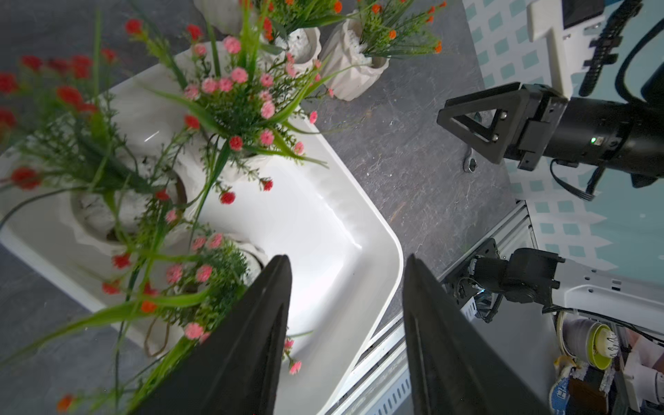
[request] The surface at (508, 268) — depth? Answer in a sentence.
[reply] The estimated depth of the surface at (508, 268) from the camera is 42.6 centimeters.
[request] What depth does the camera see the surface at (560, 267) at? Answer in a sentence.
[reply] The surface at (560, 267) appears at a camera distance of 38.1 centimeters.
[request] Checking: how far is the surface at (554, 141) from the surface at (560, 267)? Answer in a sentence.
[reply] The surface at (560, 267) lies at a distance from the surface at (554, 141) of about 27.6 centimeters.
